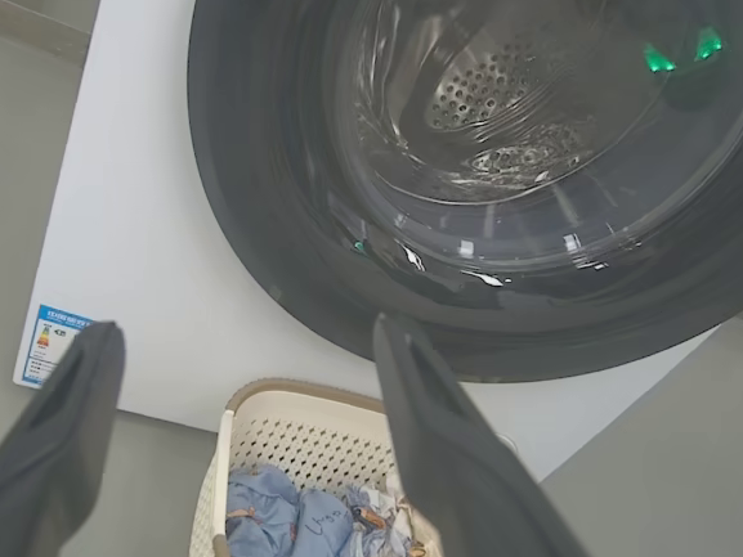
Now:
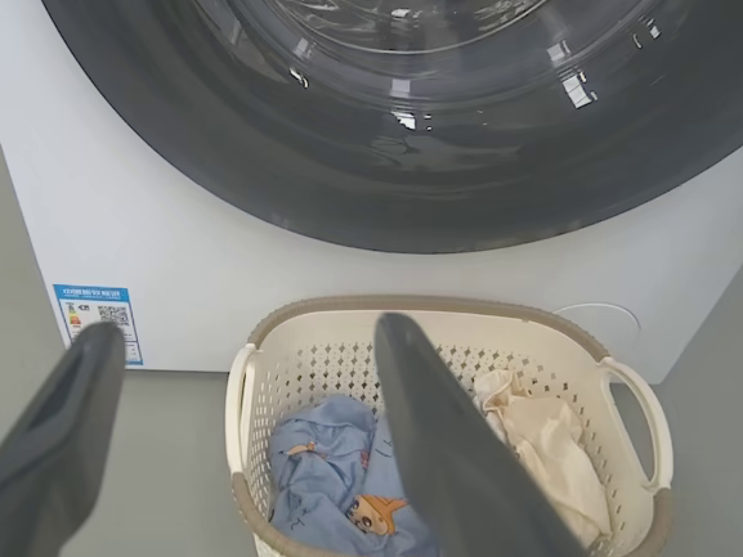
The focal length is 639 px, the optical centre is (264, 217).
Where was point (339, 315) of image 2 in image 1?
[300, 398]
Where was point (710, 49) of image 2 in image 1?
[663, 278]
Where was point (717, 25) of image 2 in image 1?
[674, 263]
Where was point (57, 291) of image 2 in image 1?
[40, 311]
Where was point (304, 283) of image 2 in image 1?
[278, 360]
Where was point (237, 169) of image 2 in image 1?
[294, 259]
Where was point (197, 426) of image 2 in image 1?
[127, 469]
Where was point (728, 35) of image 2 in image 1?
[678, 273]
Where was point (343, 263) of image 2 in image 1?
[320, 352]
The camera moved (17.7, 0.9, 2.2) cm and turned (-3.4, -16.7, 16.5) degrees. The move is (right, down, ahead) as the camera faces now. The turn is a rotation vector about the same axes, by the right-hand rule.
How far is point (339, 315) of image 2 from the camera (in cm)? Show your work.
Match in image 1: (300, 398)
Lens distortion: small
With the camera's turn undone = (300, 398) rotated by (3.4, 16.7, -16.5) degrees = (540, 323)
Parallax in x = 540 − 339 = 201 px
Pixels from centre = 540 − 264 = 276 px
Depth = (focal length × move right − pixels from centre × move ahead) ÷ parallax = (639 × 17.7 − 276 × 2.2) ÷ 201 = (11310.3 − 607.2) ÷ 201 = 10703.1 ÷ 201 = 53.2 cm
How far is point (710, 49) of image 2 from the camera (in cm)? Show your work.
Match in image 1: (663, 278)
Lens distortion: too large to triangulate
Estimated depth ≈ 35.5 cm
